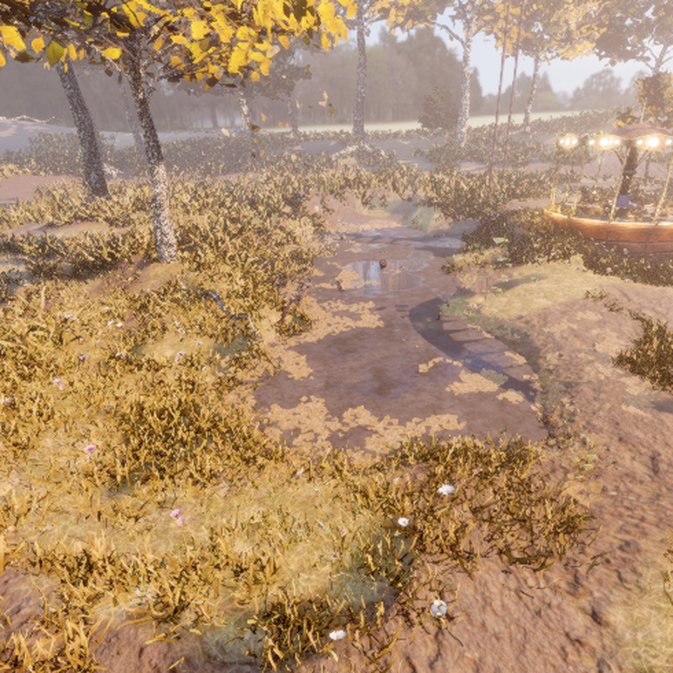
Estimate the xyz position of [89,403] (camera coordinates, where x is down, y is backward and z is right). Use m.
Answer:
(1.59, -10.61, -5.60)

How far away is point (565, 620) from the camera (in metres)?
5.01

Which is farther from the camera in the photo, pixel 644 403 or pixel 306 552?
pixel 644 403

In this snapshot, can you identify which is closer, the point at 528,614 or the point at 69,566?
the point at 528,614

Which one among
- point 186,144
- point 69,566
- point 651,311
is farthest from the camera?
point 186,144

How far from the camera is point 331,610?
524 centimetres

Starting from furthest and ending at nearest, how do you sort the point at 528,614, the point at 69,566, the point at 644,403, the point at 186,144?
the point at 186,144
the point at 644,403
the point at 69,566
the point at 528,614

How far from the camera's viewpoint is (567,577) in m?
5.53

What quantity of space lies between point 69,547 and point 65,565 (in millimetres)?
419

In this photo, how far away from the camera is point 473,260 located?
21076mm

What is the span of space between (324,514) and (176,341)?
830 cm

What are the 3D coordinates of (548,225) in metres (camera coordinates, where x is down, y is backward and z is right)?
(-6.02, -23.79, 11.79)

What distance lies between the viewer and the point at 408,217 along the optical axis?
3223cm

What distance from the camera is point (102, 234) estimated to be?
25.6 m

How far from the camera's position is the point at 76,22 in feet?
41.5

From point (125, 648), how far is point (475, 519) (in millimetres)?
4875

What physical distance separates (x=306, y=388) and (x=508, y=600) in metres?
7.21

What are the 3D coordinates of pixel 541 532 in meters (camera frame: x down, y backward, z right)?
(2.95, -6.10, 3.10)

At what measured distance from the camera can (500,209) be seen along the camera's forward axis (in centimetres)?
2990

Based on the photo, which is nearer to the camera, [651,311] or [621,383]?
[621,383]

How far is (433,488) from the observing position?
665cm

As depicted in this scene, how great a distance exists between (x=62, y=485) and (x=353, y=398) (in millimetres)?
6044

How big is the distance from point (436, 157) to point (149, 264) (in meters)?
42.3
